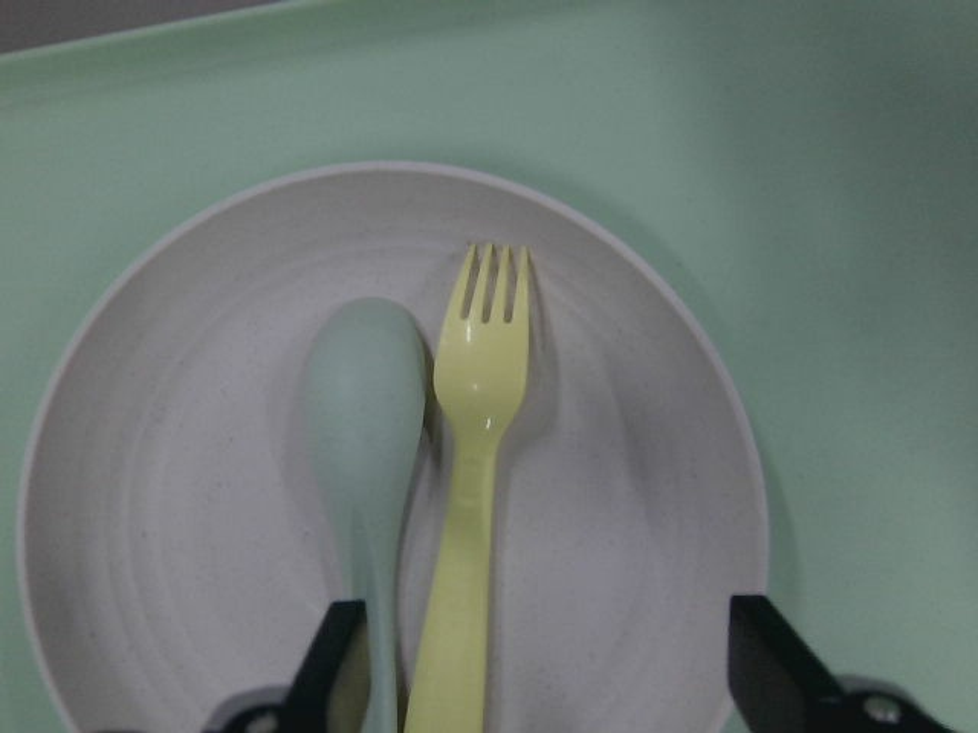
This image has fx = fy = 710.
With the gripper as reference, the fork at [483, 350] sits to the left.
Horizontally, the plate at [181, 573] is offset from the gripper to the left.
The distance from the camera to the plate at [181, 573] comes out to 0.21 metres.
To be level with the fork at [483, 350], the gripper must still advance 0.04 metres.
